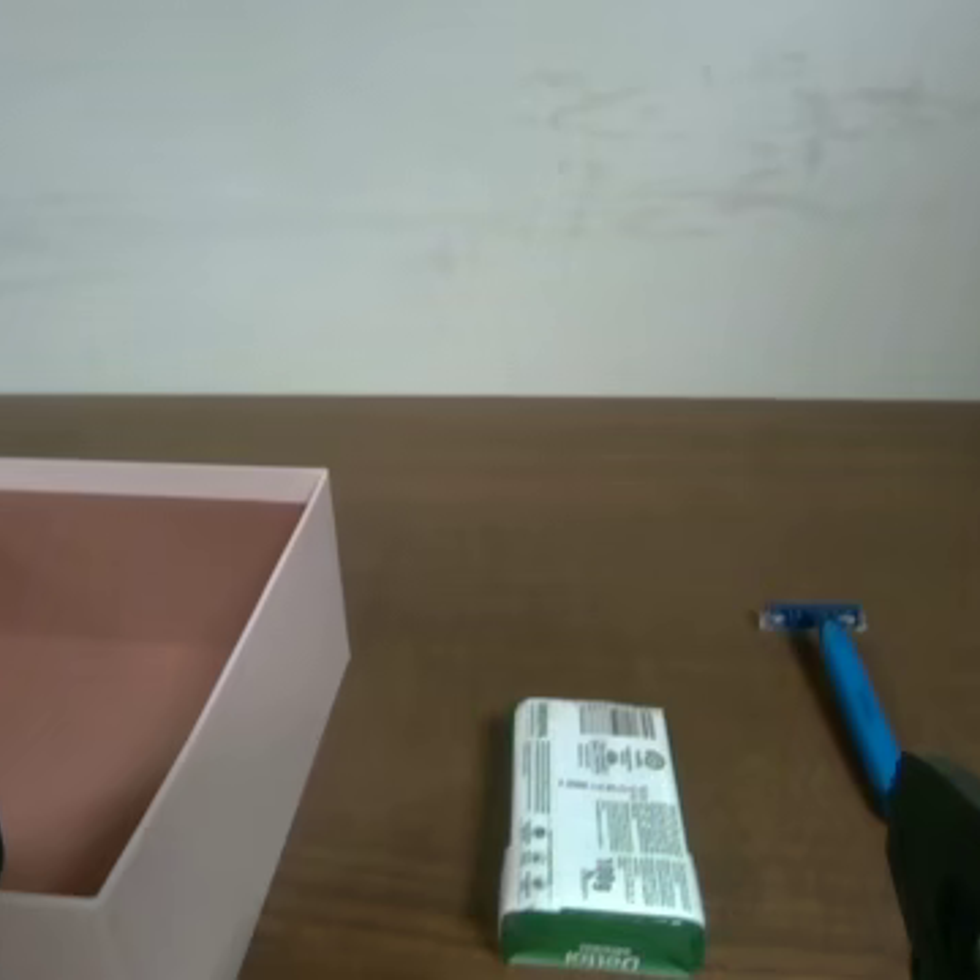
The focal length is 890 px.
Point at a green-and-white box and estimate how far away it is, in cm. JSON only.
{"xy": [600, 883], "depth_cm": 24.8}
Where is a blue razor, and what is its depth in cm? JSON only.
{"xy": [828, 622], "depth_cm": 37.5}
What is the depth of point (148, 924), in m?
0.199
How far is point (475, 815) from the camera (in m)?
0.307
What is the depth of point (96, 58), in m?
0.555
